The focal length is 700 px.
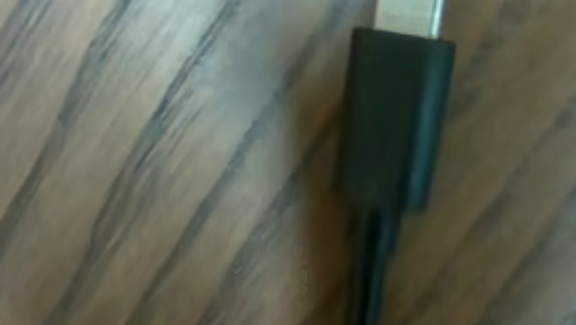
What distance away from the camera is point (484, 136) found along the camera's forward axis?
8.6cm

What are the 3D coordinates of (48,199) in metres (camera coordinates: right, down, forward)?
(-0.032, 0.005, 0.096)

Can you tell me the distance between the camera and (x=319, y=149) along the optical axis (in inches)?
3.53

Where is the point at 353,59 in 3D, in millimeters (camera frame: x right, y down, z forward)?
(8, -12, 84)

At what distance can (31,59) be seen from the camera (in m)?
0.09

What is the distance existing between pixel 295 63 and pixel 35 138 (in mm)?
36

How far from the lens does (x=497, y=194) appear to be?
0.09 metres

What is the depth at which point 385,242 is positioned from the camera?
0.09 metres

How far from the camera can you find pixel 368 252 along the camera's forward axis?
8.9 cm

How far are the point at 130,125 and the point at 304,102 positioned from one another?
0.90 inches

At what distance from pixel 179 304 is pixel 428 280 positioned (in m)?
0.03

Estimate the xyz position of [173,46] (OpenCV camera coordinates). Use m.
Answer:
(-0.014, -0.014, 0.090)

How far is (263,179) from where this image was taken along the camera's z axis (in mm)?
91

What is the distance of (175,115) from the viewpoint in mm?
92

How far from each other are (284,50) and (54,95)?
30 mm

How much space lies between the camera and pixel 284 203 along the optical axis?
9.1 centimetres

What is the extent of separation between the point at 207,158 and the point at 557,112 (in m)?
0.04
